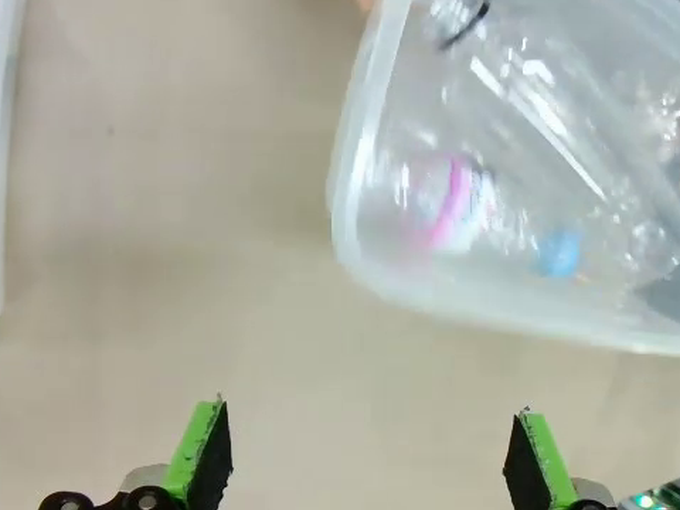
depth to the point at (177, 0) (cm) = 35.1
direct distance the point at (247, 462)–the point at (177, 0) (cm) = 39.3
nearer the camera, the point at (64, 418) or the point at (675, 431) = point at (64, 418)
